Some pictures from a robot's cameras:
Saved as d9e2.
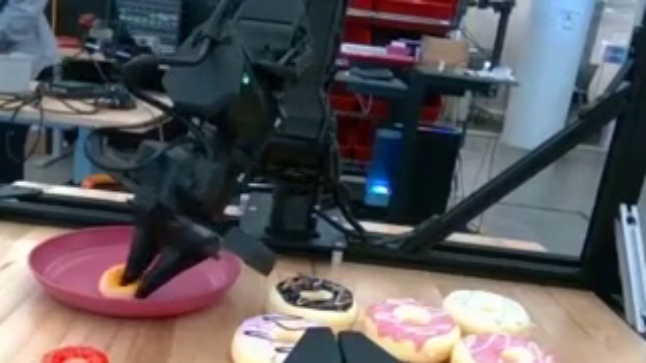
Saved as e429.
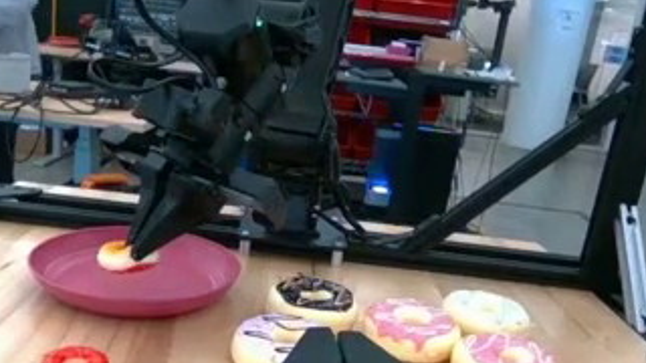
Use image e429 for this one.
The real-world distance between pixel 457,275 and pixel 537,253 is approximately 0.4 ft.
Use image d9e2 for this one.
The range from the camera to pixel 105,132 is 6.8 ft.
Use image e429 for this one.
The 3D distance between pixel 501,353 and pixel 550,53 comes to 14.8 ft.
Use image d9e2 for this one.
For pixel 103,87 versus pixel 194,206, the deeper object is pixel 103,87.
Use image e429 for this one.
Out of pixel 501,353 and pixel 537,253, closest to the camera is pixel 501,353.
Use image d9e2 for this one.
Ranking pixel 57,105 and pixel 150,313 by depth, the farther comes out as pixel 57,105.
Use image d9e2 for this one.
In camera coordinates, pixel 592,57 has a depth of 15.4 ft.
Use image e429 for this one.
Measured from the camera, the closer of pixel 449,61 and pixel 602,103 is pixel 602,103.
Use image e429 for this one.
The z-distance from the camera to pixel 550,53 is 15.4 ft.
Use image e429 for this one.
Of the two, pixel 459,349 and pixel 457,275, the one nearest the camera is pixel 459,349.
